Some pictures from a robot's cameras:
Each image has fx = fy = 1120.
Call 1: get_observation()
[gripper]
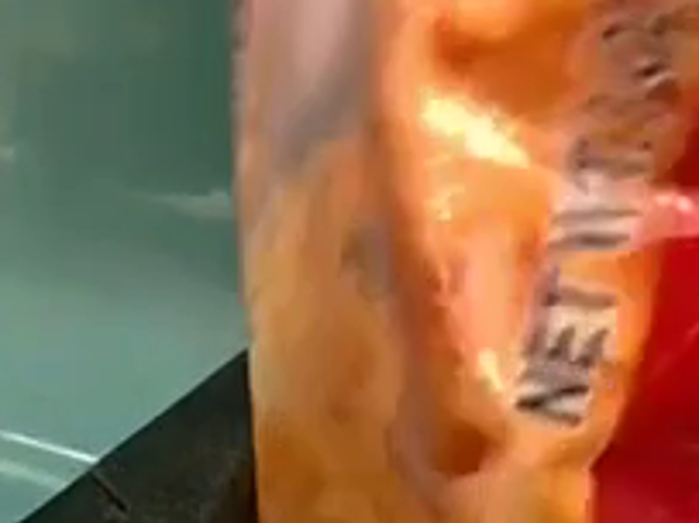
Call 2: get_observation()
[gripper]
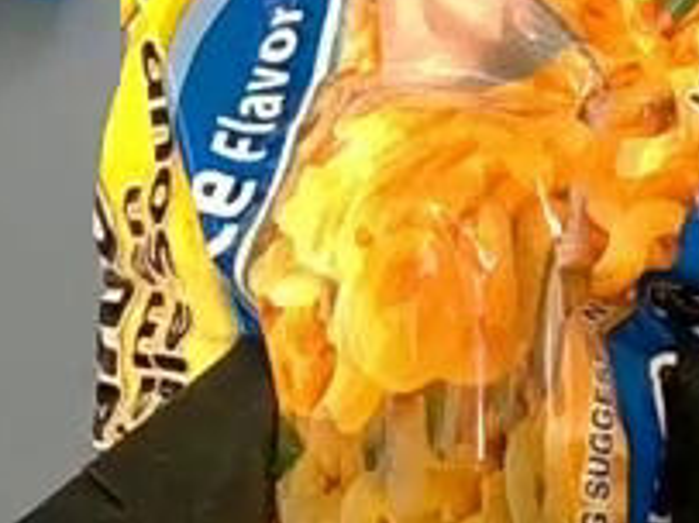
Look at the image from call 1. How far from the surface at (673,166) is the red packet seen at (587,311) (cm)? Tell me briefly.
Best guess: 1.0 cm.
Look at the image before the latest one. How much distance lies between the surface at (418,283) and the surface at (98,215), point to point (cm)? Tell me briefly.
Close to 14.9 cm.
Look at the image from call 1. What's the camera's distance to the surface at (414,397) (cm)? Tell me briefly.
Approximately 6.8 cm.
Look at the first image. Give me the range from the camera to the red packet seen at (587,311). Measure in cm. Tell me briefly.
Maybe 6.6 cm.
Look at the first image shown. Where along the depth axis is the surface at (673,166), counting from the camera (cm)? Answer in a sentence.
The surface at (673,166) sits about 6.6 cm away.
